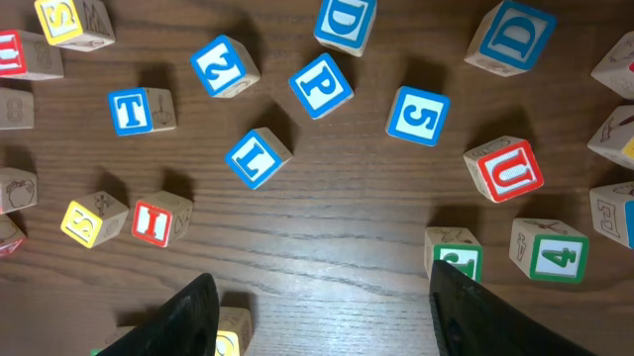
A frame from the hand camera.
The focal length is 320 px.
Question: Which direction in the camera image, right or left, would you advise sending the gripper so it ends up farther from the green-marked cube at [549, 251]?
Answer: left

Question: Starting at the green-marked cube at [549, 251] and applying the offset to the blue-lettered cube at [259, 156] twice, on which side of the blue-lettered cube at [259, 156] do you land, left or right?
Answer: left

